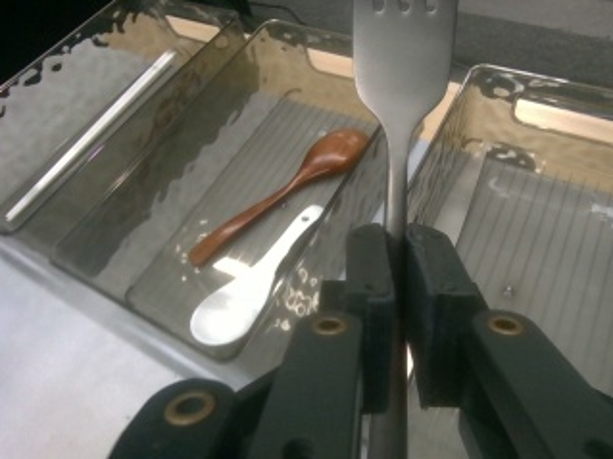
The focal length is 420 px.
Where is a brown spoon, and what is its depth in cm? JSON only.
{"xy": [333, 156], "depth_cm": 35.1}
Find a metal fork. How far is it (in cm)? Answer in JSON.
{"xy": [404, 31], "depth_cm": 8.5}
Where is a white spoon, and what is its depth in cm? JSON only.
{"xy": [225, 314], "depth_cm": 28.8}
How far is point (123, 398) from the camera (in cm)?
28.8
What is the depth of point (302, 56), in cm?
38.1
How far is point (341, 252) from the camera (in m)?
0.294
